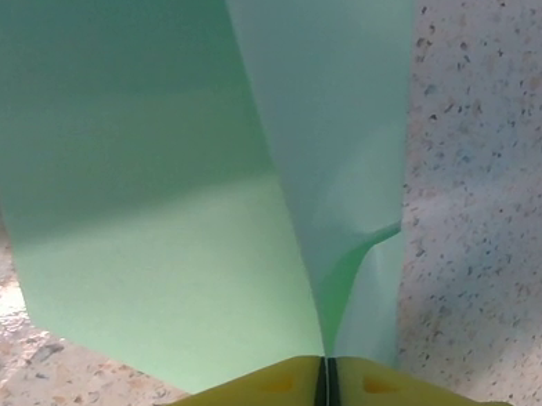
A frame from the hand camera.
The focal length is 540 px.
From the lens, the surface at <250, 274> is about 13.2 cm away.
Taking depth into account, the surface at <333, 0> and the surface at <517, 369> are 17.4 cm apart.
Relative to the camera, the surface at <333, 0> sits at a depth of 11.5 cm.
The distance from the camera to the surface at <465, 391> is 20.2 cm.
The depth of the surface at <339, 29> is 11.8 cm.
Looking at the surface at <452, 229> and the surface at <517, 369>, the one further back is the surface at <517, 369>.
